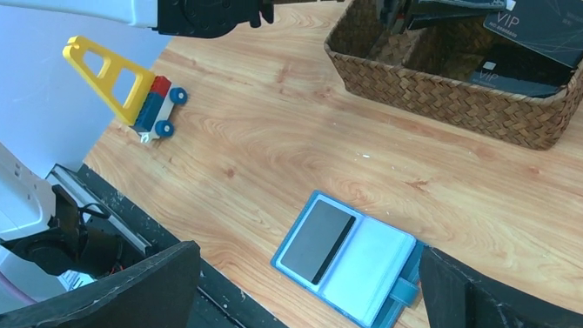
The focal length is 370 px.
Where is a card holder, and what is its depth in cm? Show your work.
Location: (350, 258)
Opposite edges: (325, 303), (379, 222)
Span in the image = sqrt((379 - 325)**2 + (303 - 222)**2) = 97 px
True span ~ 9.9 cm
Depth = focal length * true span / span in the image = 370 * 9.9 / 97 = 37.8 cm
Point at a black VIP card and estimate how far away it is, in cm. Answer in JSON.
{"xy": [552, 26], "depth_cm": 31.1}
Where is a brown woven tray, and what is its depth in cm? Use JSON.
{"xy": [404, 70], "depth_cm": 37.2}
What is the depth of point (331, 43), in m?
0.442
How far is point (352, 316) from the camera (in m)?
0.359
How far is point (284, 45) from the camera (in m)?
0.583
